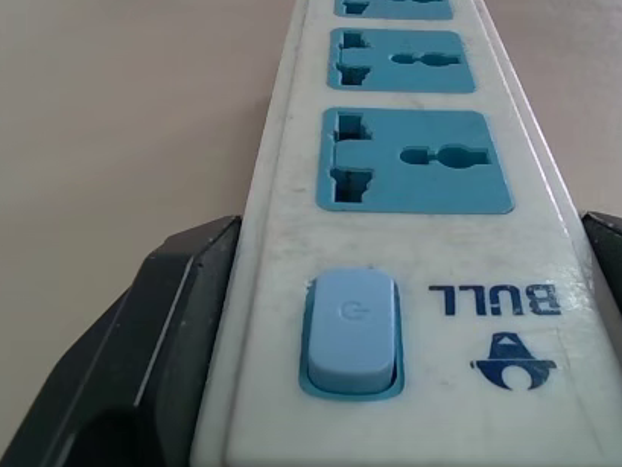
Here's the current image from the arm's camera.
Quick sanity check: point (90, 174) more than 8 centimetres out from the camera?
yes

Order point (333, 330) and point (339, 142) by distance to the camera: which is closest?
point (333, 330)

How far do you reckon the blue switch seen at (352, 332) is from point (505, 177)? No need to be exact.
approximately 5 centimetres

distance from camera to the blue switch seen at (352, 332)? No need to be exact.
approximately 8 centimetres

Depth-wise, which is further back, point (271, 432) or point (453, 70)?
point (453, 70)

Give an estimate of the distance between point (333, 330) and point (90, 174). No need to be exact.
approximately 12 centimetres

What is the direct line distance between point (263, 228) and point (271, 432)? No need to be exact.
approximately 4 centimetres

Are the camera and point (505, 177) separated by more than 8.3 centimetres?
yes

